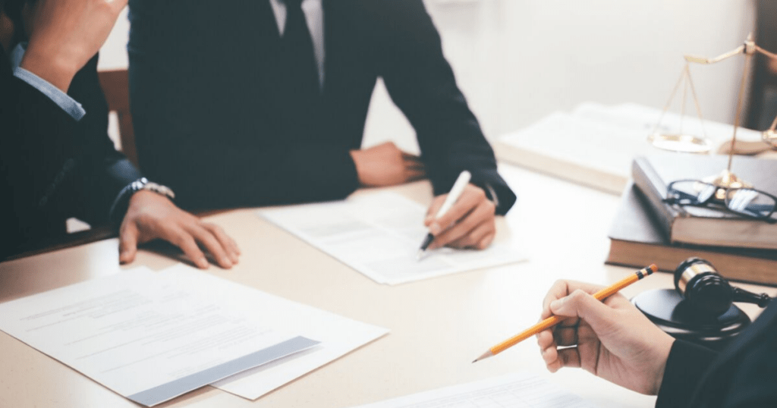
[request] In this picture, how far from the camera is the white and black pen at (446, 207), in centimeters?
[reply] Roughly 124 centimeters.
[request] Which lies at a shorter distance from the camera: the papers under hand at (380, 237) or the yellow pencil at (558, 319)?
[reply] The yellow pencil.
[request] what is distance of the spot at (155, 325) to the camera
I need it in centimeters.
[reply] Roughly 103 centimeters.
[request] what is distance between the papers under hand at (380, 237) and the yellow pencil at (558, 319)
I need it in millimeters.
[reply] Roughly 352 millimeters.
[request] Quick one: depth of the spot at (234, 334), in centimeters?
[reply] Roughly 102 centimeters.
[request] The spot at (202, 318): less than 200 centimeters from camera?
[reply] Yep.
